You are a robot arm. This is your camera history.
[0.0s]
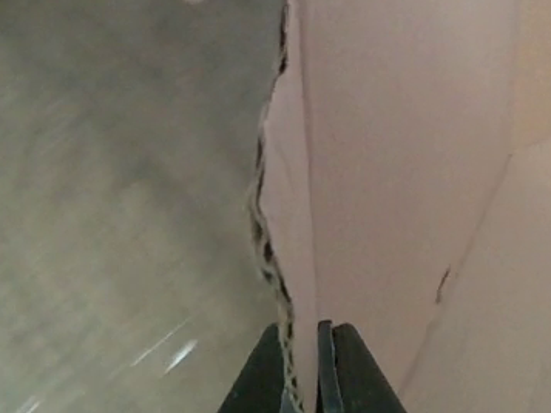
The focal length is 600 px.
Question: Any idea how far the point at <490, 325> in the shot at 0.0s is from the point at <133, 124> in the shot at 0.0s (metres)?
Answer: approx. 0.208 meters

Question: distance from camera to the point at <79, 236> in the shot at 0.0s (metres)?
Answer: approx. 0.285 meters

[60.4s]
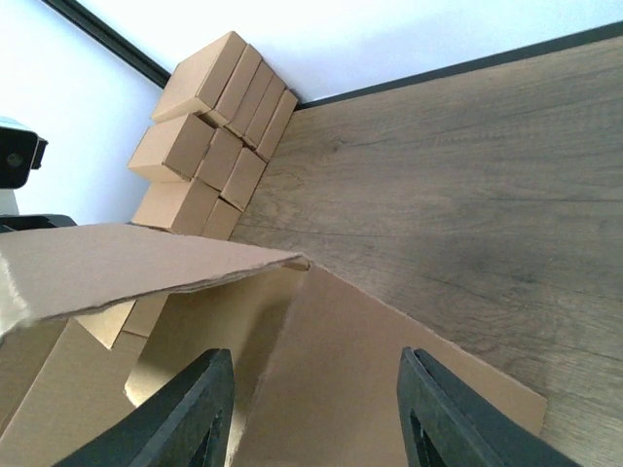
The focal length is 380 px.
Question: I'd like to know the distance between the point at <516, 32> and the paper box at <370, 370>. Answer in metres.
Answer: approx. 0.455 meters

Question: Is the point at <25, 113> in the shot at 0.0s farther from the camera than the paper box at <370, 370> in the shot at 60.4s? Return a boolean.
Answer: true

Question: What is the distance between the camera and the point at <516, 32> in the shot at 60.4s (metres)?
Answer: approx. 0.423 meters

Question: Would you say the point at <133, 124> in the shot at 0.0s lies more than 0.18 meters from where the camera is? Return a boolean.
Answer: true

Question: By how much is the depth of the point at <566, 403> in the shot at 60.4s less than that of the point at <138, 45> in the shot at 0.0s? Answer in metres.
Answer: 0.077 meters

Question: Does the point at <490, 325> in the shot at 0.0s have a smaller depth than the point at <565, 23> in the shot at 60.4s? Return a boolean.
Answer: true

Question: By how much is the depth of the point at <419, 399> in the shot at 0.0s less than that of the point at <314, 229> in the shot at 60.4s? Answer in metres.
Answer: 0.239 meters

